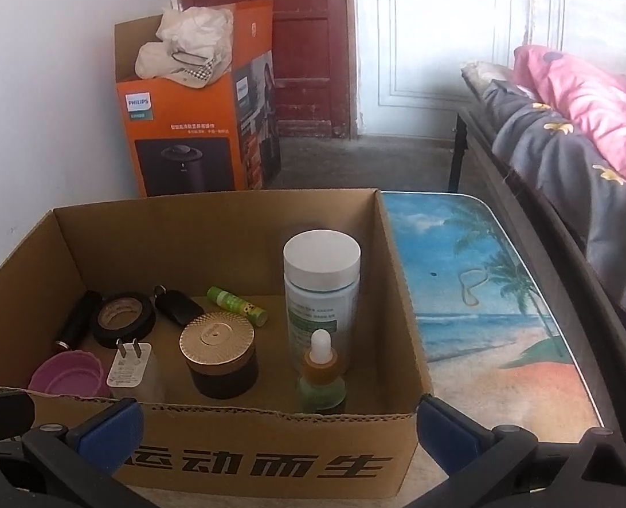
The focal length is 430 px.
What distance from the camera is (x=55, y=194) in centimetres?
109.7

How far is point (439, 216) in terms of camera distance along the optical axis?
536 mm

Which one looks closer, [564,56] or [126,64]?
[564,56]

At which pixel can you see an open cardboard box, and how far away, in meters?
[262, 459], 0.203 meters

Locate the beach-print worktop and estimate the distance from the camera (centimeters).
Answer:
(485, 311), 38.8 centimeters

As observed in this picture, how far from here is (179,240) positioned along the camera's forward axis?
0.376 m

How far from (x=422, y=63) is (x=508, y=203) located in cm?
118.0

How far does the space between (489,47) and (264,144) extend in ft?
3.709

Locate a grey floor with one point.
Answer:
(377,161)

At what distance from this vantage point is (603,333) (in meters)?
0.419

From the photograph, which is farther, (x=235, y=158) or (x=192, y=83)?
(x=235, y=158)

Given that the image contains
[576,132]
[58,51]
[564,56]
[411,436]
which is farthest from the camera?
[58,51]

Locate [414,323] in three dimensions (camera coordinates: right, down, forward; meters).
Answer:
(0.053, 0.035, 0.219)

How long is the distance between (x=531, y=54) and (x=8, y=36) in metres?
1.284

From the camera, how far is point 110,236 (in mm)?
371

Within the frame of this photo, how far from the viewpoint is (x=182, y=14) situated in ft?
4.308

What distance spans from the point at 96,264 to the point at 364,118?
5.849 feet

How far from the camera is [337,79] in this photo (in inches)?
73.99

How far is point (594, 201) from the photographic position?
1.526ft

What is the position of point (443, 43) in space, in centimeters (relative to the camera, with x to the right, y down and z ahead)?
(59.4, -95.8, 171.1)
